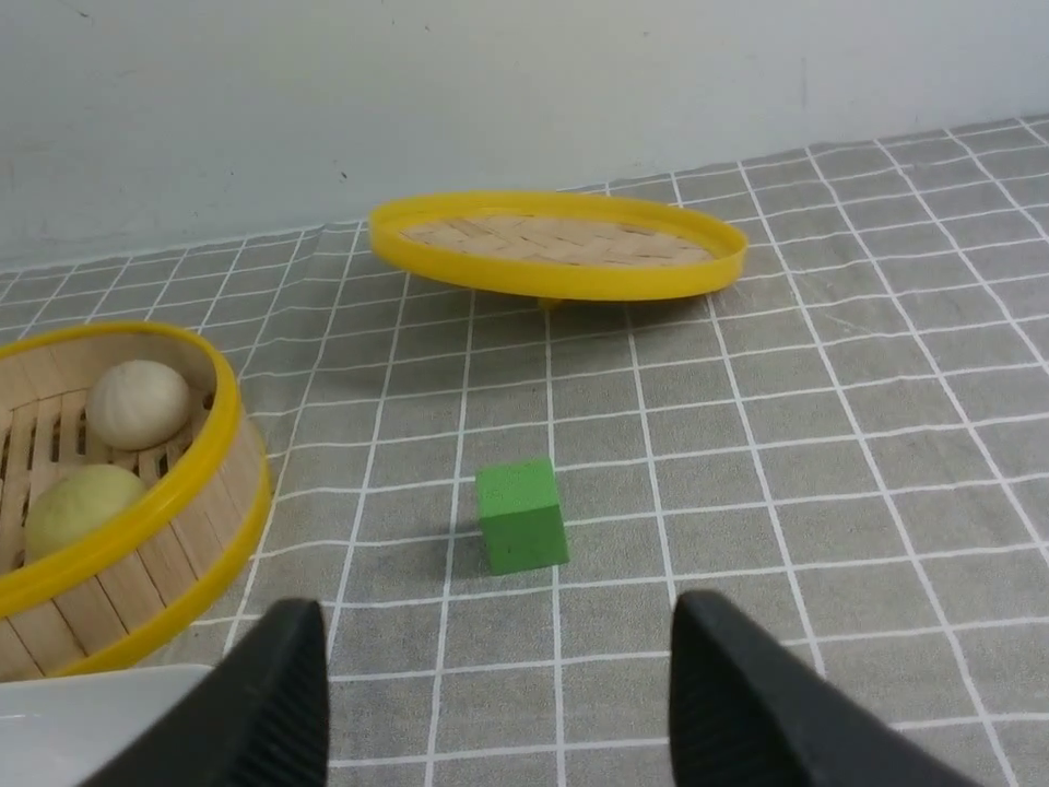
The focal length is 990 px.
<question>Give your best guess for how wide the green cube is.
A. 3 cm
B. 2 cm</question>
<answer>A</answer>
